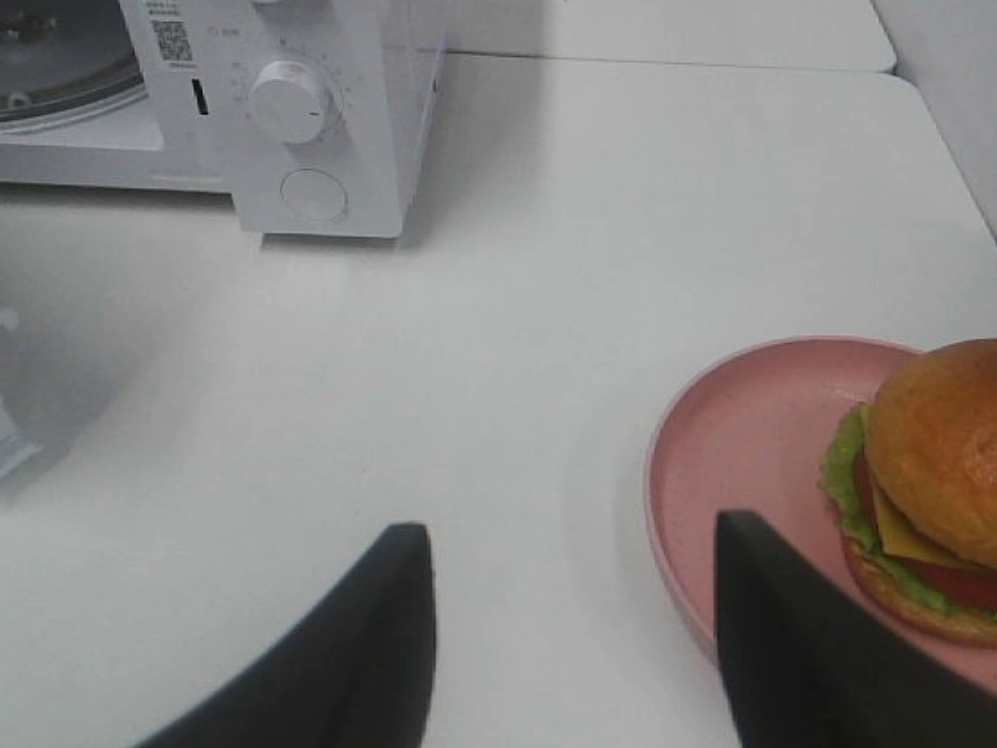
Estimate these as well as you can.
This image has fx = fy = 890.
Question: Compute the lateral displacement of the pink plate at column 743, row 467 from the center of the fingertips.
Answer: right 3.6 in

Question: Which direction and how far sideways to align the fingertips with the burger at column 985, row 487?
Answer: right 6.0 in

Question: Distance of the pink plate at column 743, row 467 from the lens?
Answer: about 16.7 in

